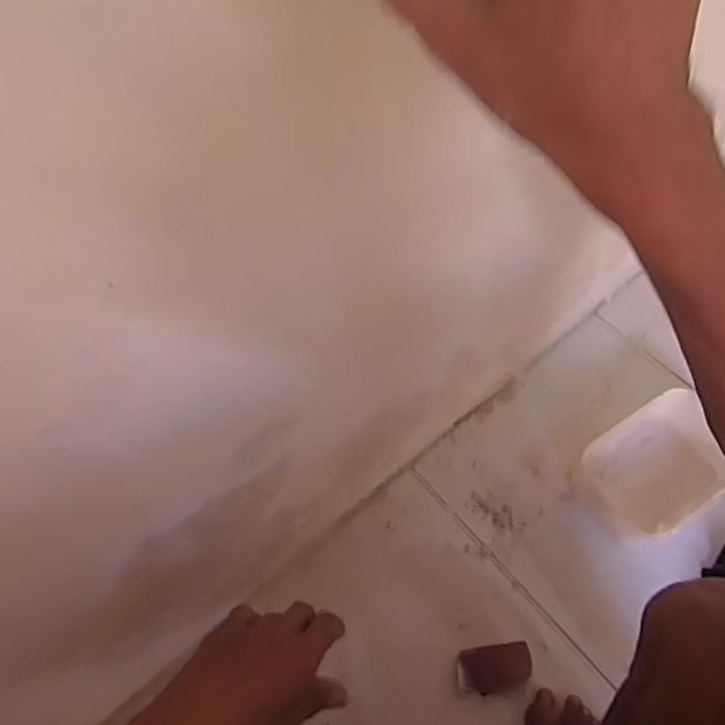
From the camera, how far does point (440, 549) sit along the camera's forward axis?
30.63 inches

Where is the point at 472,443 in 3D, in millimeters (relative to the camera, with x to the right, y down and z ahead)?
(164, 121, 849)

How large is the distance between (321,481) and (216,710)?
0.338 m

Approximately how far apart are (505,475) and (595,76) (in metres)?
0.695

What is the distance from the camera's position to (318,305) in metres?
0.396

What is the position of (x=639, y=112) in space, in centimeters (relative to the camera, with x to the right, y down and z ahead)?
(9.0, -8.1, 18.5)

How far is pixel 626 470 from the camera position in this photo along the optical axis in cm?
79.4

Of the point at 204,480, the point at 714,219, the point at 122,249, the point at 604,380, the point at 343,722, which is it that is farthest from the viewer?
the point at 604,380

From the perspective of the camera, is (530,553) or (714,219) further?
(530,553)

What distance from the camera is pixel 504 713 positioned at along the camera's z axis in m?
0.671

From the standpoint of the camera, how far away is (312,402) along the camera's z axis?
49.0 centimetres

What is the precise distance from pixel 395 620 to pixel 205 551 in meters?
0.309

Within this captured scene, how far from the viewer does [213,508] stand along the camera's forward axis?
50.4 centimetres

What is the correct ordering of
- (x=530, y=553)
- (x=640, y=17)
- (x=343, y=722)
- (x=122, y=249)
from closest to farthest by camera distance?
1. (x=640, y=17)
2. (x=122, y=249)
3. (x=343, y=722)
4. (x=530, y=553)

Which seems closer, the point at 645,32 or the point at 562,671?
the point at 645,32

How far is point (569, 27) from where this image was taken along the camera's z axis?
6.95 inches

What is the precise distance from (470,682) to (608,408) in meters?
0.425

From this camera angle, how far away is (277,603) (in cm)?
75.3

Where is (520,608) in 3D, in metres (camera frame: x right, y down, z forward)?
(0.205, 0.318, 0.737)

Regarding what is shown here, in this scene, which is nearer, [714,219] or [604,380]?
[714,219]

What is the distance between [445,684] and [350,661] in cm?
12.1

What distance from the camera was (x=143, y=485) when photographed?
1.364 ft

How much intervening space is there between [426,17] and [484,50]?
22 mm
